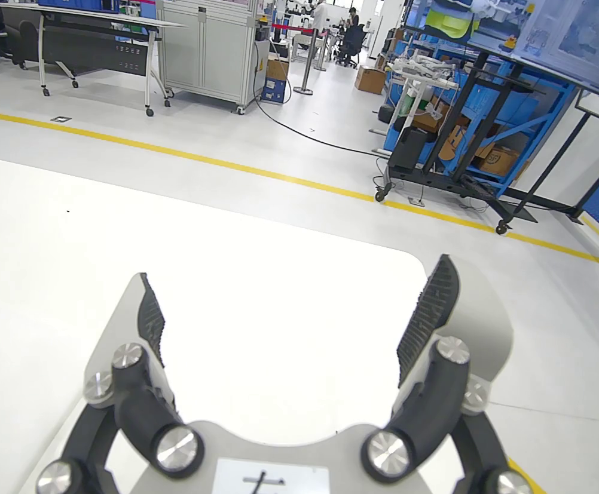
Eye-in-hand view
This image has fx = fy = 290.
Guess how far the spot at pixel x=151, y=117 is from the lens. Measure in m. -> 2.381 meters
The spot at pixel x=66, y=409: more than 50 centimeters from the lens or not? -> no
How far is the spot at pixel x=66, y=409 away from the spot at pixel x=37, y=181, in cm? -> 39.7 centimeters
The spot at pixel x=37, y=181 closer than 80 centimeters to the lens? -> yes
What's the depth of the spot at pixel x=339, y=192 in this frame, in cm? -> 209.8 centimeters
